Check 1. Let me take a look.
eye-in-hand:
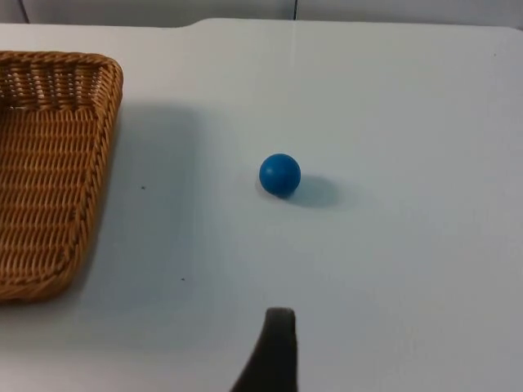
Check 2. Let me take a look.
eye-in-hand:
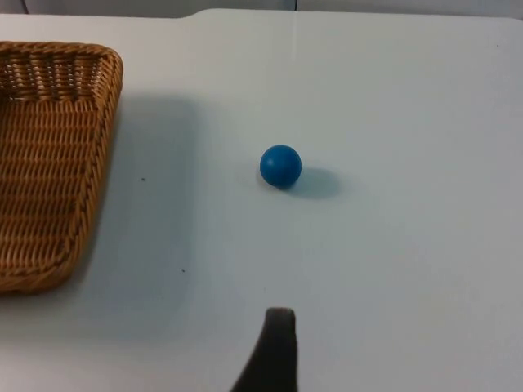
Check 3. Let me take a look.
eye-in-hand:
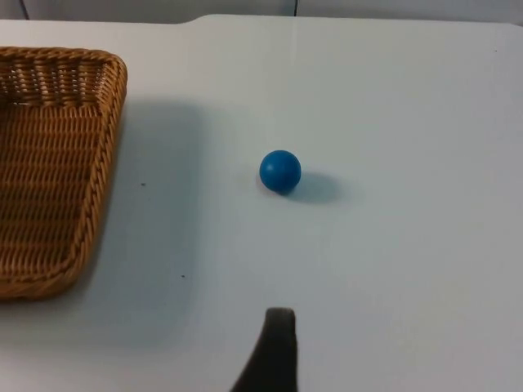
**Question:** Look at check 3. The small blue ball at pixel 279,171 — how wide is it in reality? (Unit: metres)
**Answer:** 0.04 metres

